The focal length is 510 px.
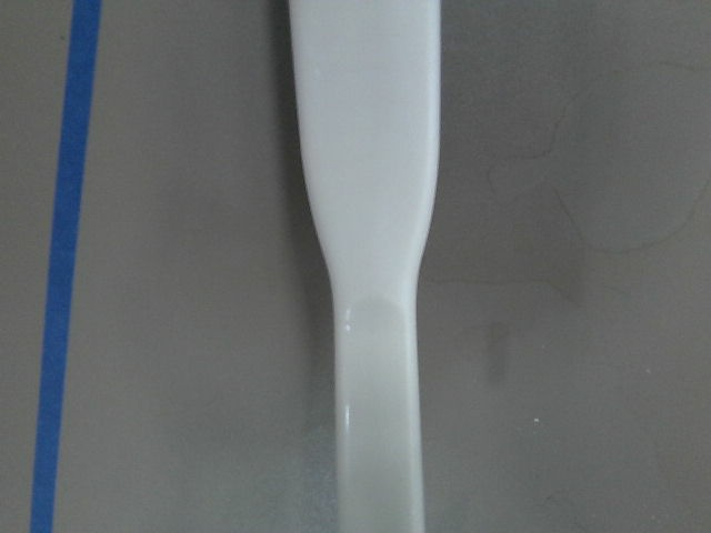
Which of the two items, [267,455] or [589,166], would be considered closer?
[589,166]

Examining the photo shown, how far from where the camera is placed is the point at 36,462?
0.22m

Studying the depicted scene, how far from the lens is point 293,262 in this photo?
0.20 m

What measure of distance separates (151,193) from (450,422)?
0.492ft

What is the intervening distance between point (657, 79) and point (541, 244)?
71mm

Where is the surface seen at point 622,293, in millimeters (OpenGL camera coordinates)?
(104, -11, -200)

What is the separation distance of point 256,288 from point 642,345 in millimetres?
155

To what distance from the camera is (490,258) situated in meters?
0.20

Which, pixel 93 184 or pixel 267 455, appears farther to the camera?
pixel 267 455

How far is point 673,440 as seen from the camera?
213mm

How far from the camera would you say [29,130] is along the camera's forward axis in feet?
0.63

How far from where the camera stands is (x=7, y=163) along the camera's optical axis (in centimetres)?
19.4

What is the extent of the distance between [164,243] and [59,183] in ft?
0.15

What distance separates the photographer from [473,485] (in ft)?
0.72

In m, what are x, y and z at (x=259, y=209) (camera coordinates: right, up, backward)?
(-0.037, 0.021, -0.196)

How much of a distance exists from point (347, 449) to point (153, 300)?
9.6cm

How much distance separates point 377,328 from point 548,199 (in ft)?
0.27

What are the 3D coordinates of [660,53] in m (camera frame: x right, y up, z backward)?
(0.108, 0.075, -0.182)

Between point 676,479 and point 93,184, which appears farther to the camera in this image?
point 676,479

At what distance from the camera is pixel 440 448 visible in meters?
0.21

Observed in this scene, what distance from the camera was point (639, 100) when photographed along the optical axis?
185mm
